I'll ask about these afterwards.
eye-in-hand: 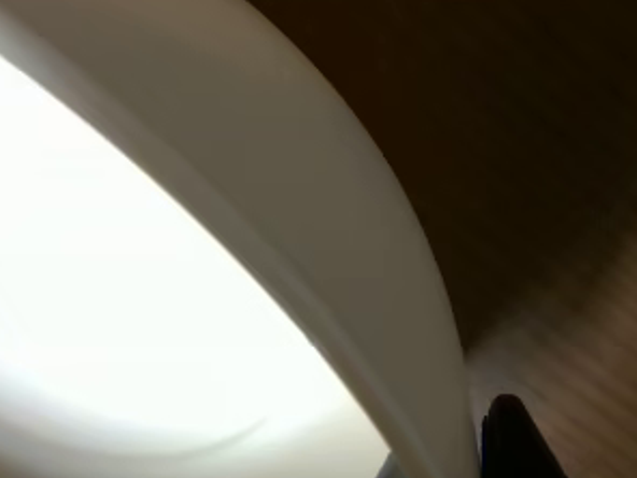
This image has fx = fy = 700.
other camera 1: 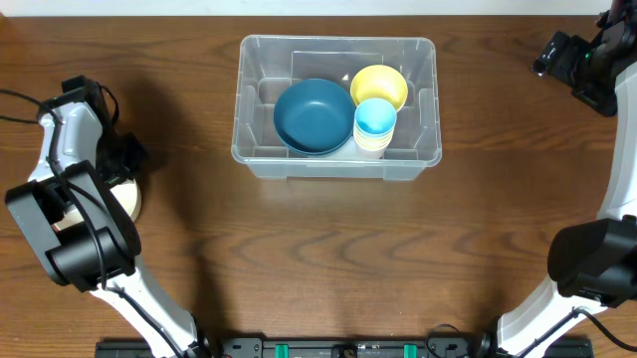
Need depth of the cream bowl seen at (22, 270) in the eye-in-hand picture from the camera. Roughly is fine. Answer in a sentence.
It's roughly 139 millimetres from the lens.

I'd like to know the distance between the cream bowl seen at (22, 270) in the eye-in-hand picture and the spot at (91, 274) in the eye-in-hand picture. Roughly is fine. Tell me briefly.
roughly 13 millimetres

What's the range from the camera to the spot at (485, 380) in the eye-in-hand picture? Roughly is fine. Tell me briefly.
Somewhere near 133 millimetres.

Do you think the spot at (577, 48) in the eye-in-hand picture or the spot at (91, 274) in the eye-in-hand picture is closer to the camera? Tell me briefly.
Looks like the spot at (577, 48) in the eye-in-hand picture.

